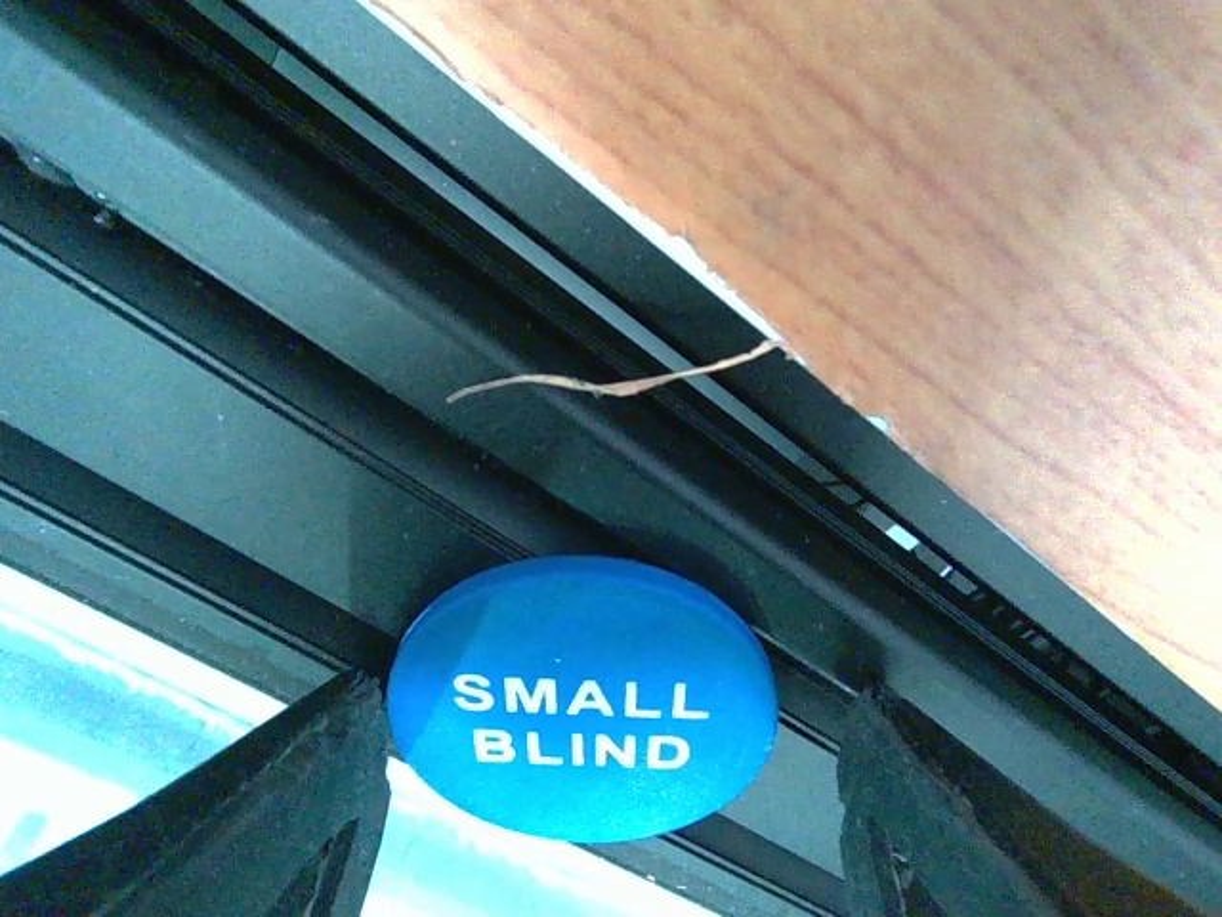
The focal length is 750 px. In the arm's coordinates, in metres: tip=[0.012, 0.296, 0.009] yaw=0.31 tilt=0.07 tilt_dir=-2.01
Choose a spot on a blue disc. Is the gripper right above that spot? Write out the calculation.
Blue disc: at (579, 698)
Where the gripper would land: (622, 709)
Offset right in the image ≈ -0.005 m
Offset up in the image ≈ 0.008 m
Image right, in the arm's axes = (cos(yaw), sin(yaw)) = (cos(0.31), sin(0.31)) = (0.952, 0.305)
Image up, in the arm's axes = (-sin(yaw), cos(yaw)) = (-0.305, 0.952)
Move = offset right × image right + offset up × image up = -0.005 × (0.952, 0.305) + 0.008 × (-0.305, 0.952) = (-0.007, 0.006) m
Goal = tip + move = (0.012, 0.296) + (-0.007, 0.006) = (0.005, 0.302) m
Length of the move = √((-0.007)² + 0.006²) = 0.009 m
Lined up (within 0.02 m)? 0.009 < 0.02, so yes
